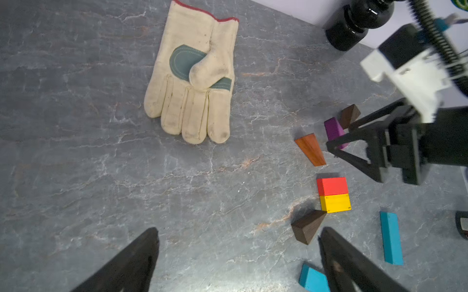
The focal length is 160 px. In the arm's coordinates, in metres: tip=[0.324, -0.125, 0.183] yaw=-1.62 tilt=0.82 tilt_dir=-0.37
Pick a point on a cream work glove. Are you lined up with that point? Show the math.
Cream work glove: pixel (192, 75)
Going straight down, the gripper lands at: (200, 212)
Gap right in the picture: about -0.029 m
Gap up in the picture: about 0.195 m
Picture right, in the arm's axes = (cos(yaw), sin(yaw)) = (cos(-1.62), sin(-1.62)) = (-0.049, -0.999)
Picture up, in the arm's axes = (-sin(yaw), cos(yaw)) = (0.999, -0.049)
Move = gap right * picture right + gap up * picture up = -0.029 * (-0.049, -0.999) + 0.195 * (0.999, -0.049) = (0.196, 0.019) m
Target = tip + move = (0.324, -0.125) + (0.196, 0.019) = (0.520, -0.106) m
Distance to move = sqrt(0.196^2 + 0.019^2) = 0.197 m
Lined up (within 0.02 m)? 0.197 >= 0.02, so no
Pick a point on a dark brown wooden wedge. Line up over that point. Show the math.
Dark brown wooden wedge: pixel (307, 227)
Going straight down, the gripper lands at: (200, 212)
Gap right in the picture: about 0.165 m
Gap up in the picture: about -0.023 m
Picture right, in the arm's axes = (cos(yaw), sin(yaw)) = (cos(-1.62), sin(-1.62)) = (-0.049, -0.999)
Picture up, in the arm's axes = (-sin(yaw), cos(yaw)) = (0.999, -0.049)
Move = gap right * picture right + gap up * picture up = 0.165 * (-0.049, -0.999) + (-0.023) * (0.999, -0.049) = (-0.031, -0.164) m
Target = tip + move = (0.324, -0.125) + (-0.031, -0.164) = (0.293, -0.289) m
Distance to move = sqrt((-0.031)^2 + (-0.164)^2) = 0.167 m
Lined up to begin with (within 0.02 m)? 0.167 >= 0.02, so no
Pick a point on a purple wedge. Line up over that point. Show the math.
Purple wedge: pixel (333, 129)
Going straight down, the gripper lands at: (200, 212)
Gap right in the picture: about 0.260 m
Gap up in the picture: about 0.148 m
Picture right, in the arm's axes = (cos(yaw), sin(yaw)) = (cos(-1.62), sin(-1.62)) = (-0.049, -0.999)
Picture up, in the arm's axes = (-sin(yaw), cos(yaw)) = (0.999, -0.049)
Move = gap right * picture right + gap up * picture up = 0.260 * (-0.049, -0.999) + 0.148 * (0.999, -0.049) = (0.135, -0.267) m
Target = tip + move = (0.324, -0.125) + (0.135, -0.267) = (0.459, -0.392) m
Distance to move = sqrt(0.135^2 + (-0.267)^2) = 0.299 m
Lined up to begin with (within 0.02 m)? 0.299 >= 0.02, so no
